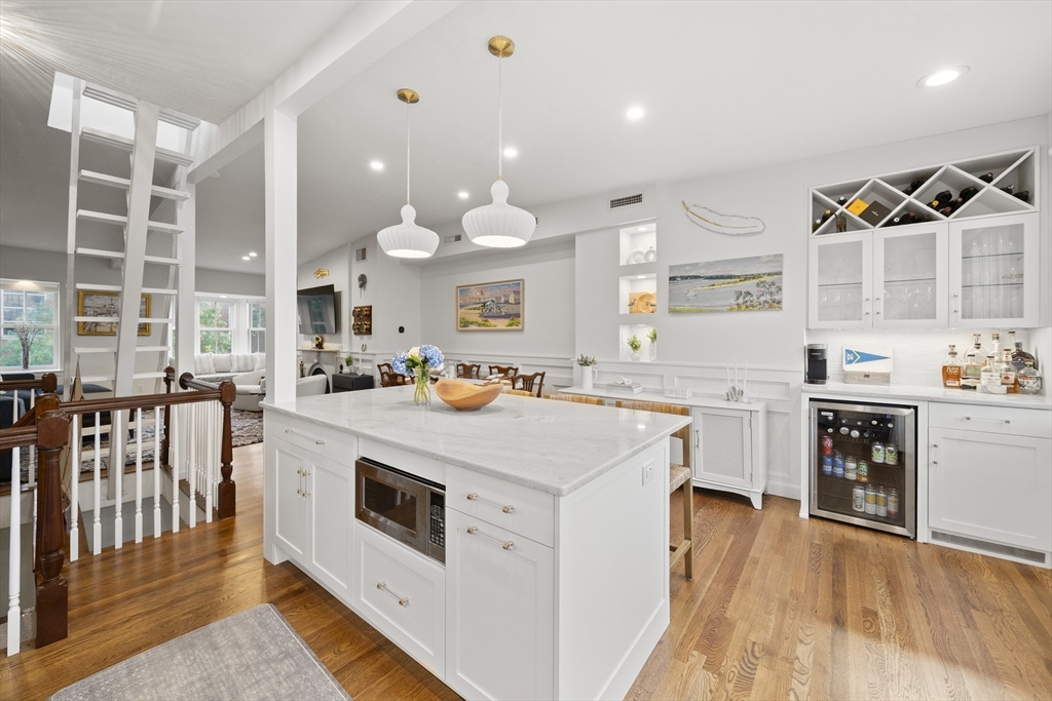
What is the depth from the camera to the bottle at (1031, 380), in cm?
245.8
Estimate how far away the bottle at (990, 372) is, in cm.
253.7
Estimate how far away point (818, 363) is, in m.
2.986
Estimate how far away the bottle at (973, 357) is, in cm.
260.8
